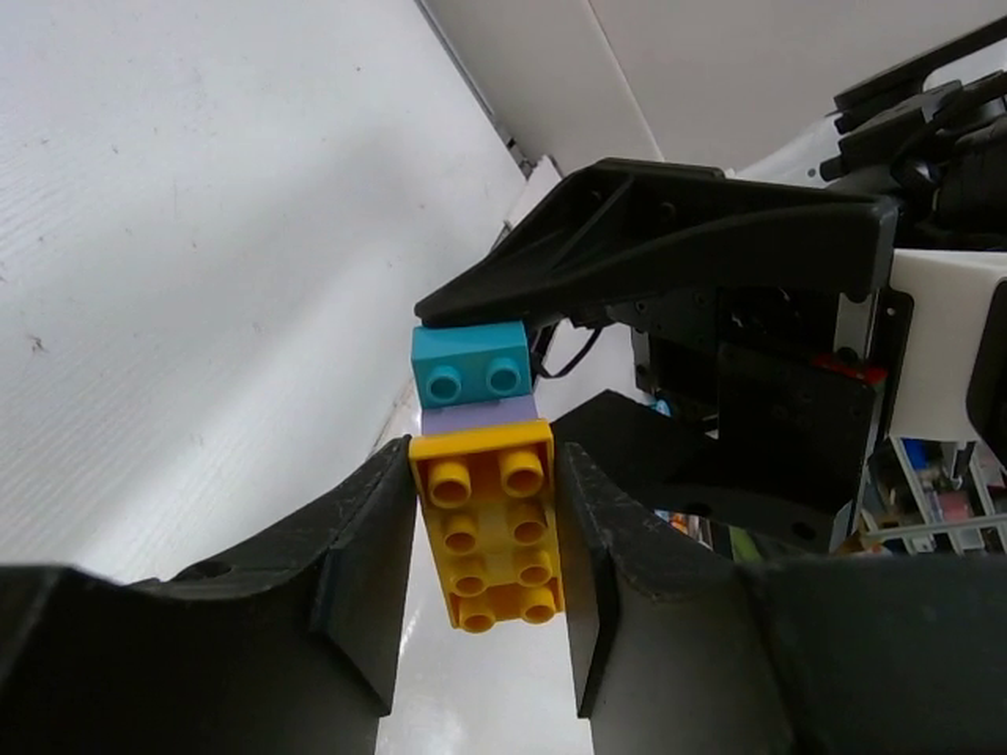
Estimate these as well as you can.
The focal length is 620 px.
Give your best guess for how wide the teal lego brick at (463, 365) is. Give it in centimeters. 2.9
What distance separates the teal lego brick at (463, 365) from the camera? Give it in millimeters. 157
